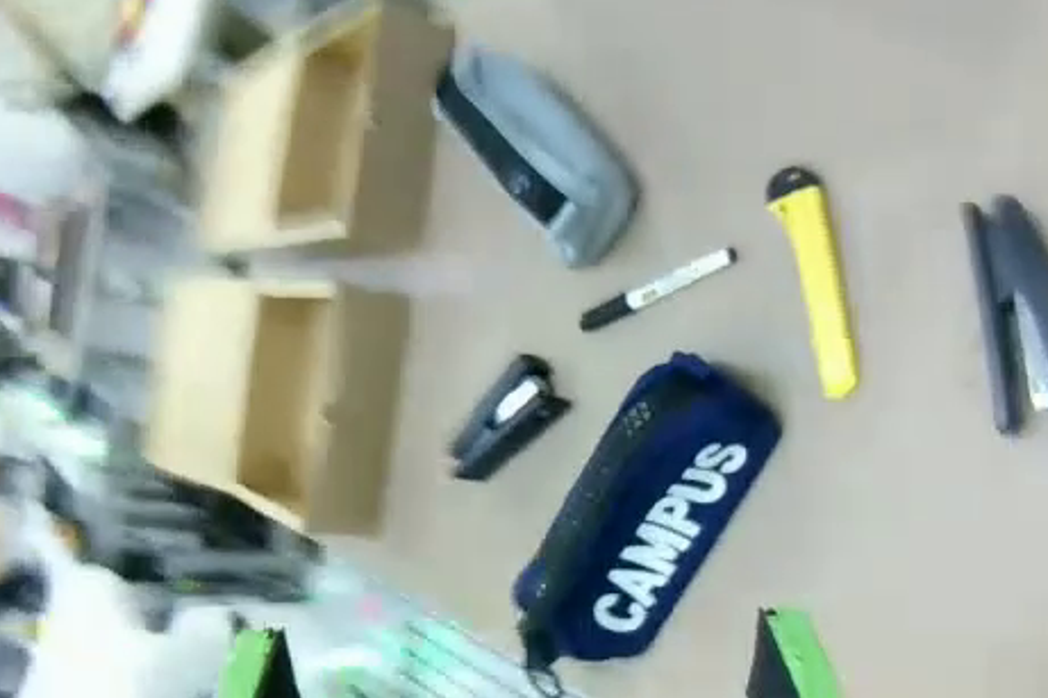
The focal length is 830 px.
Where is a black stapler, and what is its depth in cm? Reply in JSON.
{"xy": [521, 405], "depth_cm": 63.5}
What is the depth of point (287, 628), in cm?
101.1
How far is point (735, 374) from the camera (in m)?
0.515
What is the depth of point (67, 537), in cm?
241.5
